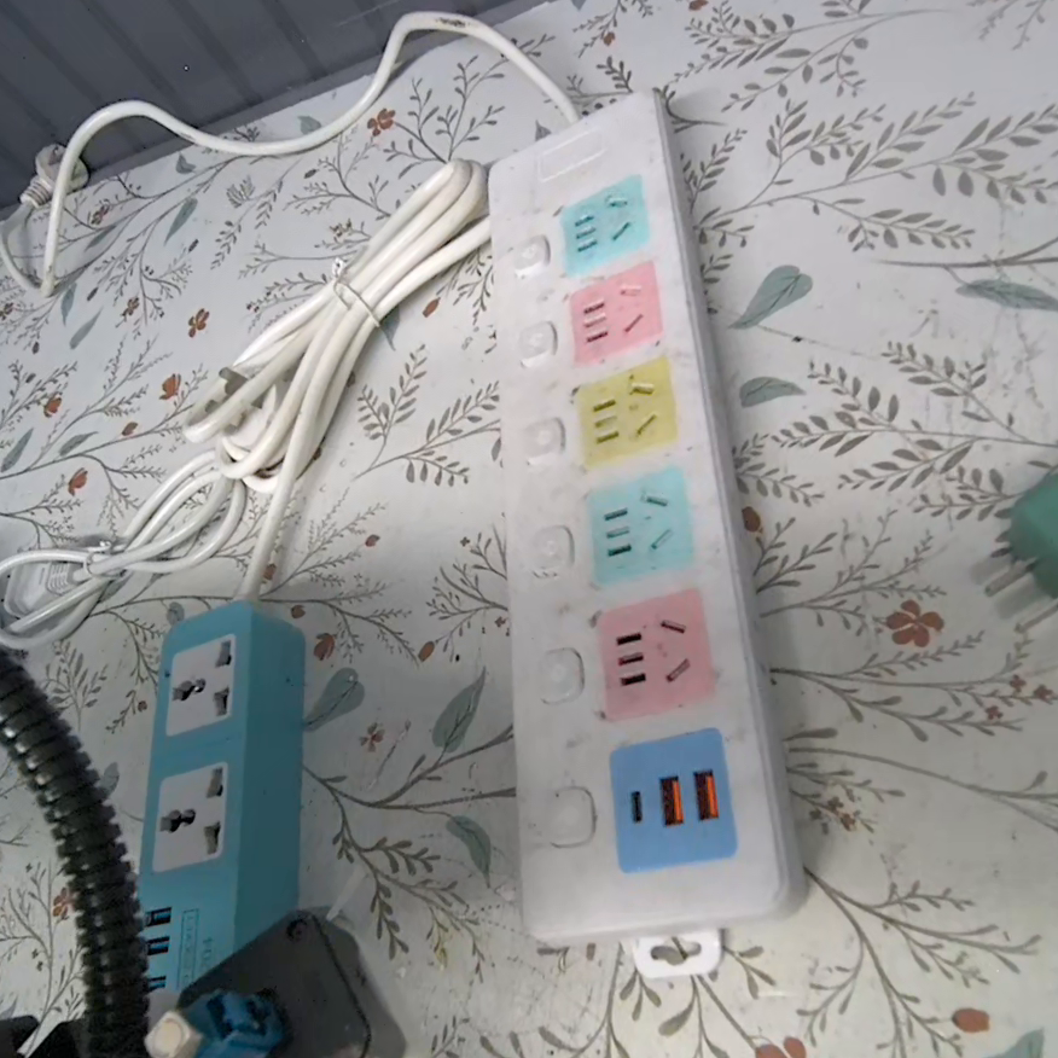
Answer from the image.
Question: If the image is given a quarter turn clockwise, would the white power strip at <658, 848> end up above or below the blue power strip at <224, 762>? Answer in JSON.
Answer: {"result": "below"}

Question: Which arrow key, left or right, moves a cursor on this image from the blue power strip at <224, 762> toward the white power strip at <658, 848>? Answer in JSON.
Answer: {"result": "right"}

